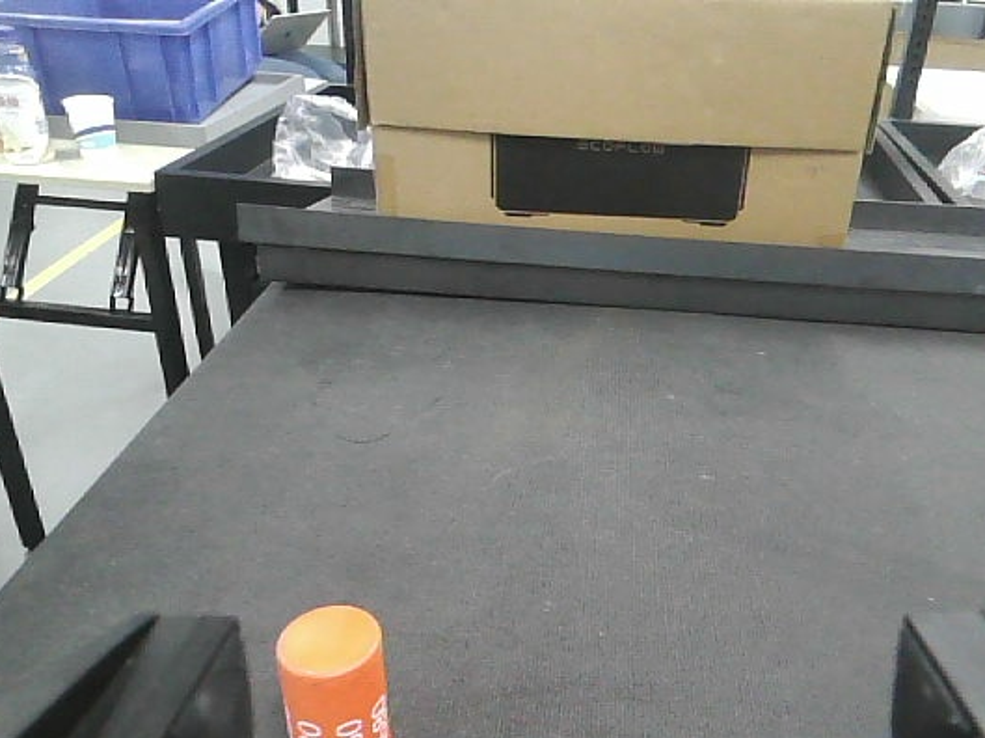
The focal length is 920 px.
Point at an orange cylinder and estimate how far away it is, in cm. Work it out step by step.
Location: (330, 651)
Opposite edges: (286, 706), (386, 697)
Apparent span = √((386 − 286)² + (706 − 697)²) = 100 px
Physical span ≈ 4.2 cm
Distance from the camera = focal length × physical span ÷ apparent span = 920 × 4.2 ÷ 100 = 38.6 cm
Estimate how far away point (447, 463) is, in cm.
65.9
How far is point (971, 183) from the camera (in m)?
1.49
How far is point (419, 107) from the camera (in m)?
0.82
